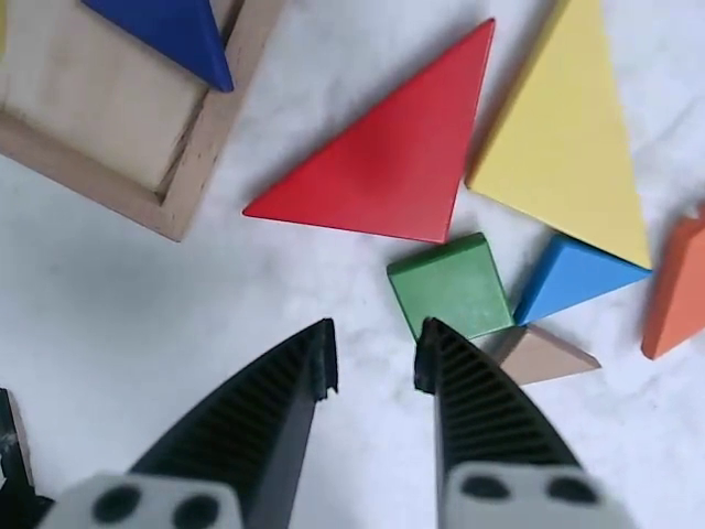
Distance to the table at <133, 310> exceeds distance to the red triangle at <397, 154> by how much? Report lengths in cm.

3.3 centimeters

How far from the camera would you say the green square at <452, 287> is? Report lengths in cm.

16.9 centimeters

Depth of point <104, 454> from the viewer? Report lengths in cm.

21.3 centimeters

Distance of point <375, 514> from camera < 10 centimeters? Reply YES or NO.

NO

